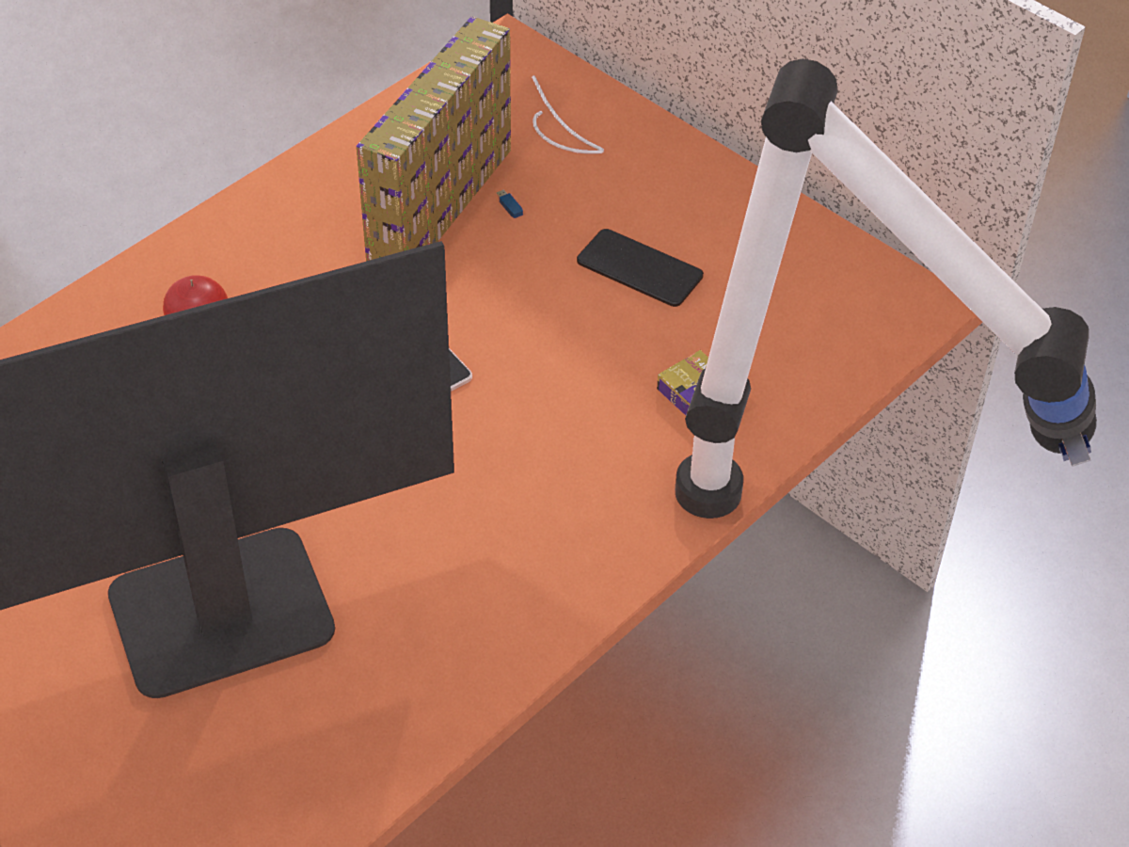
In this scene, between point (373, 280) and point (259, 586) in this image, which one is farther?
point (259, 586)

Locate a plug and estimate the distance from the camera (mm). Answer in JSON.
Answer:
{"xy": [510, 204], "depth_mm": 2528}

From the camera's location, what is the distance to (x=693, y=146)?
262.6 centimetres

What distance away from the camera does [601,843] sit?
2.62 metres

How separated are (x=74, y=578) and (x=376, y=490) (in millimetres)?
324

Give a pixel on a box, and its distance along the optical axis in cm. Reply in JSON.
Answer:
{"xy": [437, 142], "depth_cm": 237.8}

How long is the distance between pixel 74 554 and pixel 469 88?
2.686ft

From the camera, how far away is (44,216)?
11.233 ft

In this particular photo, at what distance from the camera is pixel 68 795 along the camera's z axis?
195.2cm

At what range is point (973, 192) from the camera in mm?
2372

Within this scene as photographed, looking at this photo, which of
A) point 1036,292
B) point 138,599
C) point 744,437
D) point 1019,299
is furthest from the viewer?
point 1036,292

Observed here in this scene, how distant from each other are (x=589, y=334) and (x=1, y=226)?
4.809 ft

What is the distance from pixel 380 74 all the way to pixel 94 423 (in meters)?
2.00

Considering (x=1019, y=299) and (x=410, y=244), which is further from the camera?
(x=410, y=244)

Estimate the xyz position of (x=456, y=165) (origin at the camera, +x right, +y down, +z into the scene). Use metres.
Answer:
(-0.138, -0.330, 2.460)

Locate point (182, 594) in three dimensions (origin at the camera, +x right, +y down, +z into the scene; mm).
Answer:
(-419, 187, 2107)

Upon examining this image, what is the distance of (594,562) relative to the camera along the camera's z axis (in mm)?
2157

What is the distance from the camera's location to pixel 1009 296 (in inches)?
68.06

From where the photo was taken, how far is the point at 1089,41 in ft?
12.47
